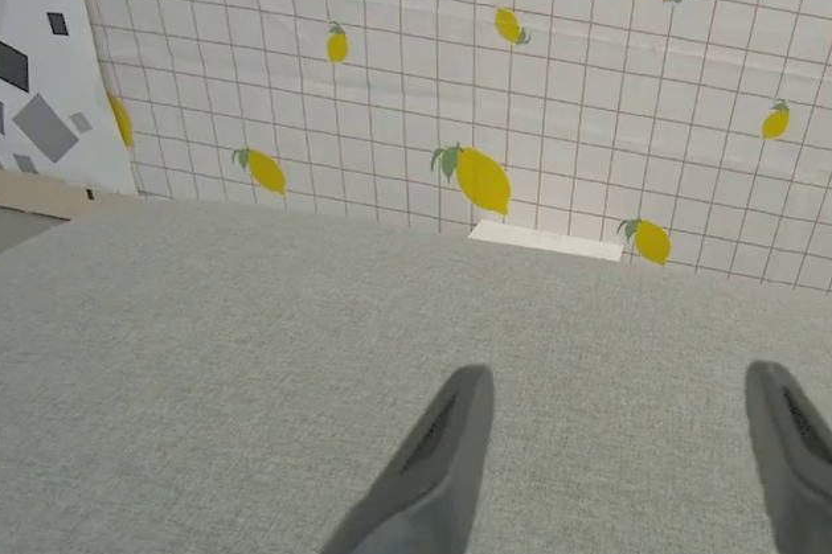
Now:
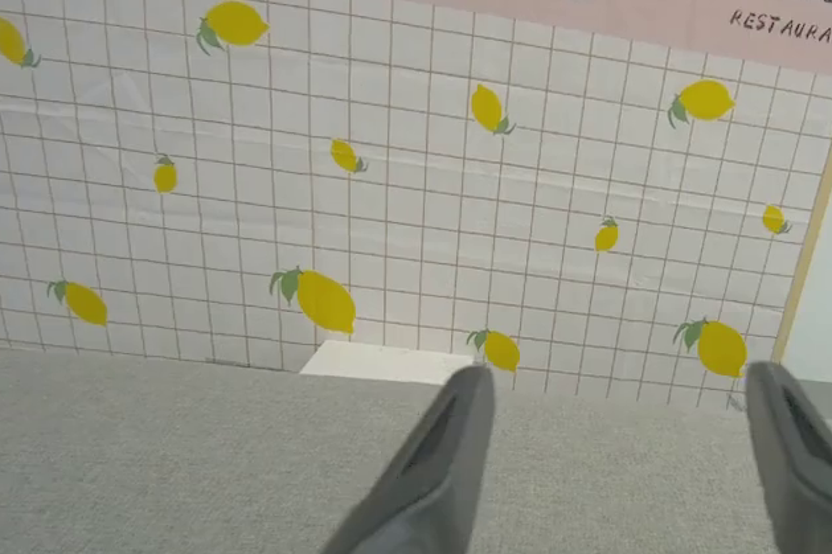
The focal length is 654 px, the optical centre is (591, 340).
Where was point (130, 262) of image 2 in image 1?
[304, 133]
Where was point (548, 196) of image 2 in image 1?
[716, 74]
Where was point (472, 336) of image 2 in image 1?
[624, 224]
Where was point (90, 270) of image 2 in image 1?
[269, 139]
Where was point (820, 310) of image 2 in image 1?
out of view
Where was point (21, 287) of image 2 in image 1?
[209, 154]
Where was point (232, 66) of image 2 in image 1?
out of view
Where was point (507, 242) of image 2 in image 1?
[667, 124]
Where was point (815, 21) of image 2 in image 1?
out of view
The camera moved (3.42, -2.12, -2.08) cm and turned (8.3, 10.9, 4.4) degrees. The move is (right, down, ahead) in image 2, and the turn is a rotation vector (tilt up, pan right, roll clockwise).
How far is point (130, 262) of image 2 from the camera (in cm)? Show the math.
Match in image 1: (304, 133)
Lens distortion: small
Without the rotation = (304, 133) rotated by (-8.3, -10.9, -4.4) degrees = (140, 245)
Disparity in y = 245 - 262 = -17 px
Pixels from centre = 245 - 340 = -95 px
Depth = (focal length * move down - pixels from centre * move ahead) / disparity = (654 * (-2.12) - (-95) * (-2.08)) / (-17) = (-1386.48 - 197.6) / (-17) = -1584.08 / (-17) = 93.2 cm
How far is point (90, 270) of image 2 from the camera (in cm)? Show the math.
Match in image 1: (269, 139)
Lens distortion: small
Without the rotation = (269, 139) rotated by (-8.3, -10.9, -4.4) degrees = (98, 253)
Disparity in y = 253 - 270 = -17 px
Pixels from centre = 253 - 340 = -87 px
Depth = (focal length * move down - pixels from centre * move ahead) / disparity = (654 * (-2.12) - (-87) * (-2.08)) / (-17) = (-1386.48 - 180.96) / (-17) = -1567.44 / (-17) = 92.2 cm
